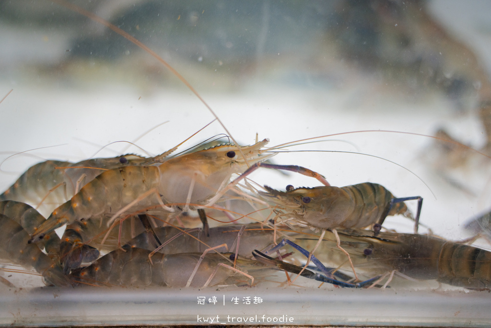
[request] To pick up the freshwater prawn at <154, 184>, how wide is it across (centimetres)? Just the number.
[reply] 2.5
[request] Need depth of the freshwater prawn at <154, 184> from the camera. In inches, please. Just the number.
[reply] 7.1
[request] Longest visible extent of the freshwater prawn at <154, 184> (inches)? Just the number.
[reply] 5.7
